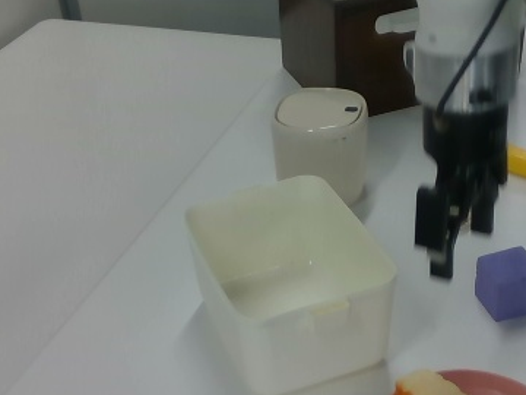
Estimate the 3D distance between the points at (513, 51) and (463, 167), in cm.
11.1
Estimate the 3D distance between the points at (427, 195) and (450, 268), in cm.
8.8
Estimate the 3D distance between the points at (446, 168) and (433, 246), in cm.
7.0
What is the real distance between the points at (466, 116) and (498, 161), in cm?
11.8
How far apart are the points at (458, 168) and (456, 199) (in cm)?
3.3
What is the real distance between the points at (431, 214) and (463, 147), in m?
0.065
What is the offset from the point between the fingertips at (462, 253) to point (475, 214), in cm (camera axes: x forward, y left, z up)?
2.2, -1.8, 3.9
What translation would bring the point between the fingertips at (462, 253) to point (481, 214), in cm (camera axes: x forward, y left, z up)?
1.8, -2.3, 3.9
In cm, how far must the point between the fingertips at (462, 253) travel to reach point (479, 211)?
5.0
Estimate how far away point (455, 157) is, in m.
0.782
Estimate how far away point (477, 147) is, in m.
0.773
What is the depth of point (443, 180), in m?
0.799
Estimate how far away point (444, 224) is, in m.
0.789
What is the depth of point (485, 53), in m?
0.728
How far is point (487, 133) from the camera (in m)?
0.768
